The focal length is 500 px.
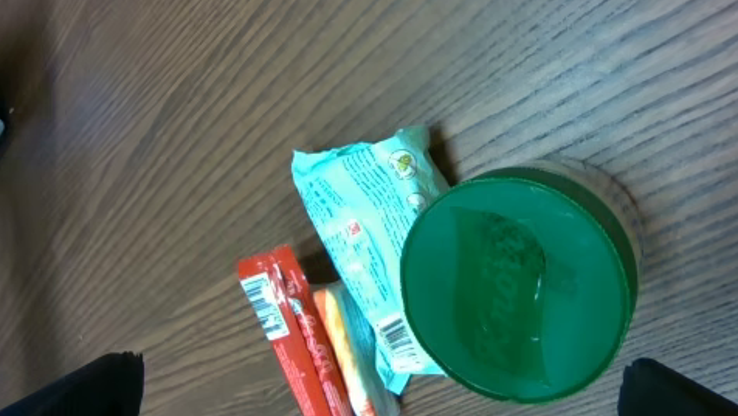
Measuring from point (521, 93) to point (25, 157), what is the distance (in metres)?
0.409

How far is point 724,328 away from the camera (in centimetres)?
18.5

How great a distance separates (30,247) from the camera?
437 millimetres

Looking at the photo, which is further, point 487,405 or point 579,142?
point 487,405

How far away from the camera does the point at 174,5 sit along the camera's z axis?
0.310 meters

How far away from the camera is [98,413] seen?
0.084 meters

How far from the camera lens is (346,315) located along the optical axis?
0.243 m

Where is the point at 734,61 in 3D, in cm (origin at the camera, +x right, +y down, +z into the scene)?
(12.9, -5.2, 17.2)

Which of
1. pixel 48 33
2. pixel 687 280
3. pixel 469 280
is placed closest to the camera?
pixel 469 280

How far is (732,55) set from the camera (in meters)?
0.172

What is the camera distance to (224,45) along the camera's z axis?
29.3 cm

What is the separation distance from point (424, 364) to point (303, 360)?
0.059 metres

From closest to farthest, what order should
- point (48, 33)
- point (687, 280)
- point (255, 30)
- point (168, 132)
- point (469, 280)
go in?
point (469, 280) → point (687, 280) → point (255, 30) → point (168, 132) → point (48, 33)

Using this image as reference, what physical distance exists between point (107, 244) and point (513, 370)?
334mm

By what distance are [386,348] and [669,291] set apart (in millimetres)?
123

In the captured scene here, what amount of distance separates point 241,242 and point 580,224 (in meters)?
0.223

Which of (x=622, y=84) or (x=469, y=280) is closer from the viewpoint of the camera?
(x=469, y=280)

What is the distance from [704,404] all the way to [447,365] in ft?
0.277

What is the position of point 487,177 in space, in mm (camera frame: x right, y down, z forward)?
(33, -8, 139)

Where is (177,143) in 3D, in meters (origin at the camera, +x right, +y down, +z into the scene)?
(-0.123, -0.041, 0.325)

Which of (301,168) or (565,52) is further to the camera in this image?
(301,168)

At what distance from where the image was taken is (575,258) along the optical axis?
0.130 m

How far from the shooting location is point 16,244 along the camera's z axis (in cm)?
44.9
